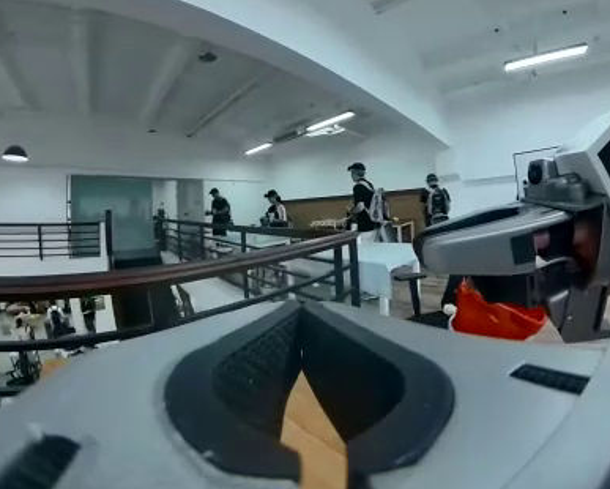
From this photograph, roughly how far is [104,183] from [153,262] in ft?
8.146

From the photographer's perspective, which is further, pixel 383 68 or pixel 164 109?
pixel 164 109

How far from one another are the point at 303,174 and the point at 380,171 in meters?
2.413

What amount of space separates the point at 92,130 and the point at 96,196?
5.643 ft

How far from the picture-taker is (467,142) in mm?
3854

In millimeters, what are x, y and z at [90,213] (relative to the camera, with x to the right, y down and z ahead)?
(-5507, -483, 4884)

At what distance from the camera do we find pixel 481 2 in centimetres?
157.0

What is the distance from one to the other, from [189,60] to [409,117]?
339.7 centimetres

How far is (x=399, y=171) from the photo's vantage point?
5.051 m

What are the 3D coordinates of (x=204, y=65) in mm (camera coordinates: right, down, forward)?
(-1669, -2825, 2956)

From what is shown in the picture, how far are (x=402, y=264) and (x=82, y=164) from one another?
683.0 cm

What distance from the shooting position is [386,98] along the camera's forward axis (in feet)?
6.634

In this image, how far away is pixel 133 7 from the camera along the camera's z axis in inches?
22.98

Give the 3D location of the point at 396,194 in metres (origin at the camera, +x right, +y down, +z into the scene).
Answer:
(2.141, -1.093, 5.290)

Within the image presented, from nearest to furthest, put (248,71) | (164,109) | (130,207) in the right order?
(248,71), (164,109), (130,207)

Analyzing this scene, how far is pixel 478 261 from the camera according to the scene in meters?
0.144

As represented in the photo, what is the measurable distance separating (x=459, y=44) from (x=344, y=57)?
278.1 centimetres

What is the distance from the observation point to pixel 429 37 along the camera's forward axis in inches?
93.63

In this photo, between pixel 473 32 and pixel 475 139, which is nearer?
pixel 473 32

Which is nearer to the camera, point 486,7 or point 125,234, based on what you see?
point 486,7

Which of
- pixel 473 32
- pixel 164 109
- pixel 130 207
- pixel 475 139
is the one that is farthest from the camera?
pixel 130 207

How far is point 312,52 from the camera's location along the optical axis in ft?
4.113

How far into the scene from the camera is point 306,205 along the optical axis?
22.790 feet
